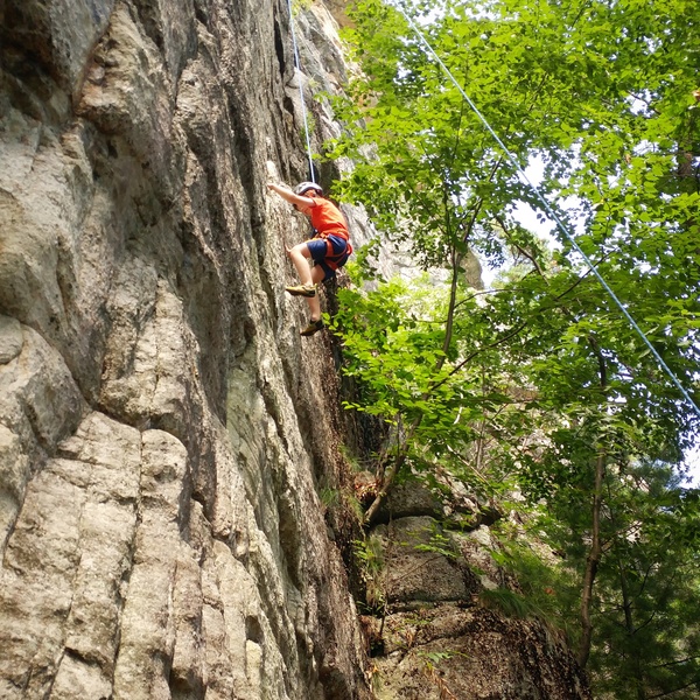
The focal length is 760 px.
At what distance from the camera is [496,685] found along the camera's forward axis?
877 centimetres

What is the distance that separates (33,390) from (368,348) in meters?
6.50

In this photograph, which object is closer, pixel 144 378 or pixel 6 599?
pixel 6 599

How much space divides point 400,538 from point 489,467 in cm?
331

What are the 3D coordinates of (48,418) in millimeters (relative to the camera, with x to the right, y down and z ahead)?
(-1090, 247, 2740)

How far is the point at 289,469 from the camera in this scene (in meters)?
5.95

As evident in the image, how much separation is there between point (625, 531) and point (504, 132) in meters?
5.81

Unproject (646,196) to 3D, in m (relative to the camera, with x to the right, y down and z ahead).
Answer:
(3.20, -1.66, 8.18)

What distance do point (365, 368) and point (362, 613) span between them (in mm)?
3098

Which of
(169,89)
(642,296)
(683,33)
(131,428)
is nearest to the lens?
(131,428)

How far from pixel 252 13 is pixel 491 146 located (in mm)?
3301

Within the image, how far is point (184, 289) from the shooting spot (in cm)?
427

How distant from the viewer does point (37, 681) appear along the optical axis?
7.45 feet

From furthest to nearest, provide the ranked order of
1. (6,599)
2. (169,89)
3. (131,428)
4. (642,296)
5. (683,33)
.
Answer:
(683,33), (642,296), (169,89), (131,428), (6,599)

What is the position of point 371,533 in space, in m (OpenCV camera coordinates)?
(0.28, 2.39, 9.87)

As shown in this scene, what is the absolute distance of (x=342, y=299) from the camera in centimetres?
965

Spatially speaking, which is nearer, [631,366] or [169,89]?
[169,89]

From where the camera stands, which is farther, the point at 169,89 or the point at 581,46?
the point at 581,46

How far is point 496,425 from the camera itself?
11852mm

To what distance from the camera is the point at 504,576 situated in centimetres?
1057

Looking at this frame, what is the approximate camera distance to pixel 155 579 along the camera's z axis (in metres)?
2.99

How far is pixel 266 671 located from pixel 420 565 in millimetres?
5843

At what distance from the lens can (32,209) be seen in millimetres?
2809
